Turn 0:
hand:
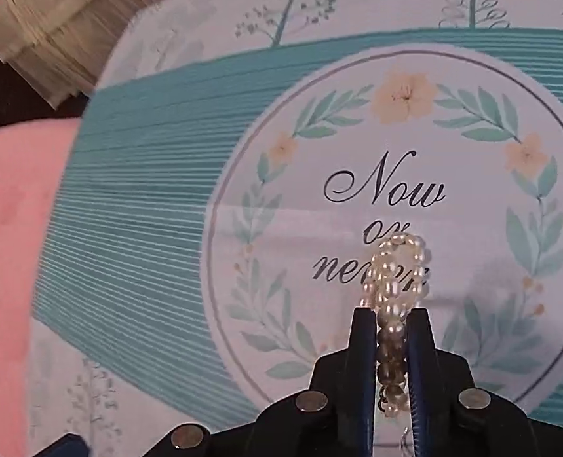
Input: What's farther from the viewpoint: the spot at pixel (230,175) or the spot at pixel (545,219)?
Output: The spot at pixel (230,175)
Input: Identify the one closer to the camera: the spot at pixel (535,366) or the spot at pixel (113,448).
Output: The spot at pixel (535,366)
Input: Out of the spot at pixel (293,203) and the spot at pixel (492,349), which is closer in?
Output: The spot at pixel (492,349)
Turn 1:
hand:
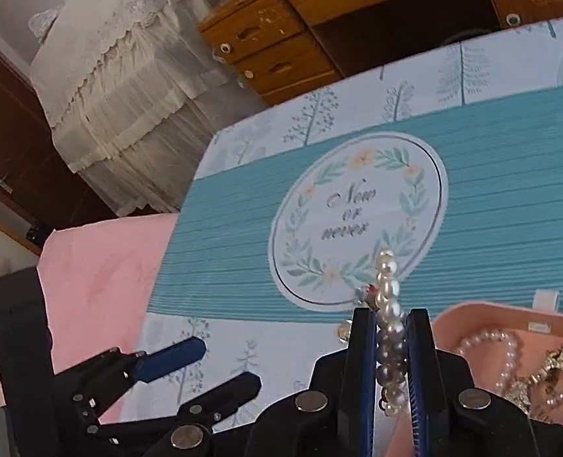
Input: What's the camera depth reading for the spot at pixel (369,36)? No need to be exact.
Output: 100 cm
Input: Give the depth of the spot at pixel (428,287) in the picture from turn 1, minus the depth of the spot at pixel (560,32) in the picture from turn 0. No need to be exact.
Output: 16 cm
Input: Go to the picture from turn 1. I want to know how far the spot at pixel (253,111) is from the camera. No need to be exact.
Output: 147 cm
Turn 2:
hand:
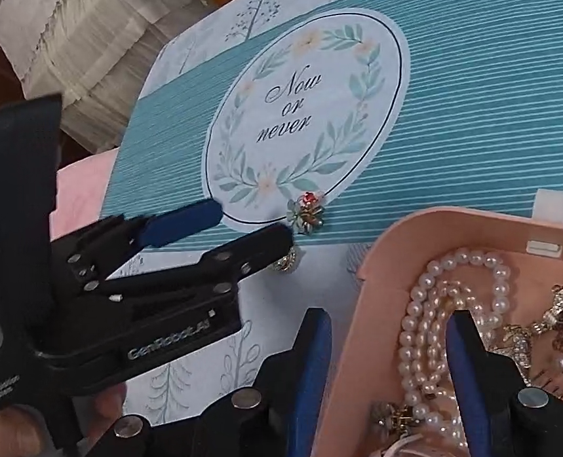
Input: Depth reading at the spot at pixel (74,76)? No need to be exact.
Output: 154 cm
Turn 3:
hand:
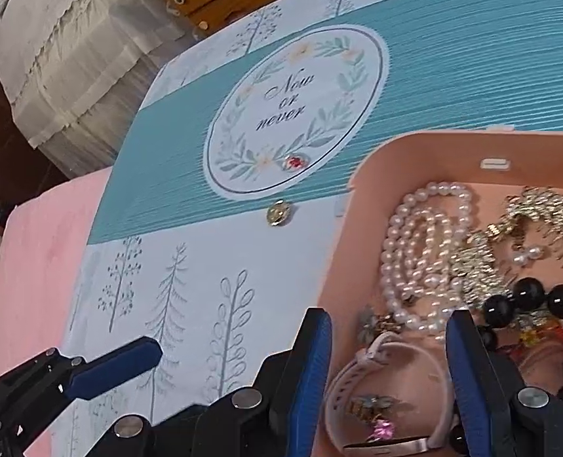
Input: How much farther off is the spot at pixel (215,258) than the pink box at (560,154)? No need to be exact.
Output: 17 cm
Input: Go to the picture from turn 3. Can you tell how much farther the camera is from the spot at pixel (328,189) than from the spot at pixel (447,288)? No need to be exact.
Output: 9 cm
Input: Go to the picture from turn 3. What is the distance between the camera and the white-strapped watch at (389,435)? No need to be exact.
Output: 16 cm
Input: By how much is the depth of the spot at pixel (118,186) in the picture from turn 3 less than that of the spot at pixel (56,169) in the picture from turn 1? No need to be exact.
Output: 206 cm
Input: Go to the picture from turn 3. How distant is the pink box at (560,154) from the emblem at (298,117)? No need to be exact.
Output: 23 cm
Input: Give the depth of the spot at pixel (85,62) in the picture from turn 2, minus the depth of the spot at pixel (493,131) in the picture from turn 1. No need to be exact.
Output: 108 cm
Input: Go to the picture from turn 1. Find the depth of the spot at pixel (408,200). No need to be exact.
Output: 37 cm
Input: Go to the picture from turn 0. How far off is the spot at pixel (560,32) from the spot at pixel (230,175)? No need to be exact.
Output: 20 cm
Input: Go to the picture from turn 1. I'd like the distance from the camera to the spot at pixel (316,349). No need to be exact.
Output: 35 cm
